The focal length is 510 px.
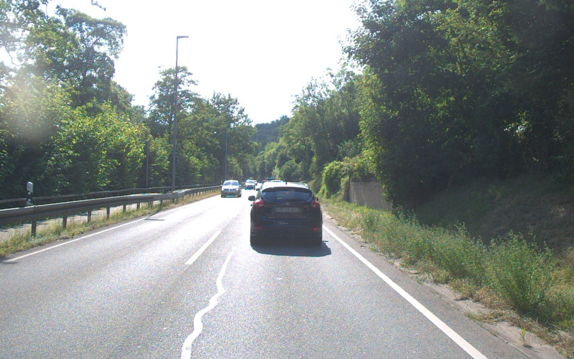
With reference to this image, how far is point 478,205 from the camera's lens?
1330cm

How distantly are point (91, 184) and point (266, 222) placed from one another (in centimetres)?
1545

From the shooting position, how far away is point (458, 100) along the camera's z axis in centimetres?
1745

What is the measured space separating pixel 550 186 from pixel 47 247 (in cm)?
1141

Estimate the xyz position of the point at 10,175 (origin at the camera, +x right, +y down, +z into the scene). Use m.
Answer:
(-9.46, -0.12, 17.59)

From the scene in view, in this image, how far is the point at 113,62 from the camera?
147ft

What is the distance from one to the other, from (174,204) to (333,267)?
20.7 metres

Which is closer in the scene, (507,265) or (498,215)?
(507,265)

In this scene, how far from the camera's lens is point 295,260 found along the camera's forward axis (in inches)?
389

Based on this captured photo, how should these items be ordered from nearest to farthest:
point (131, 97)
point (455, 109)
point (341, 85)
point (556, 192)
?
point (556, 192), point (455, 109), point (131, 97), point (341, 85)

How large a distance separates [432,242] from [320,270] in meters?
1.97

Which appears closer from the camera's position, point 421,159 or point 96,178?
point 421,159

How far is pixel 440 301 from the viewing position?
6.66 meters

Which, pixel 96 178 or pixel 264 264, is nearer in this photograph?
pixel 264 264

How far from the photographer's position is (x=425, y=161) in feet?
57.5

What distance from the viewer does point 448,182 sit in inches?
668

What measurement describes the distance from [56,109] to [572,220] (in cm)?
1929

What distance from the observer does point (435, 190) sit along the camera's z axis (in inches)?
705

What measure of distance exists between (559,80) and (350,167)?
20808 millimetres

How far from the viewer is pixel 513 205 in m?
12.0

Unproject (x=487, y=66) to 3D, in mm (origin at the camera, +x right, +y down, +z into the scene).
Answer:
(4645, -2503, 11920)

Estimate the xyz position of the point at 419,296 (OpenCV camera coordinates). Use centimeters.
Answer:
(182, 153, 710)

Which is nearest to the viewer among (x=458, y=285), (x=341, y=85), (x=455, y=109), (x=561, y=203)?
(x=458, y=285)
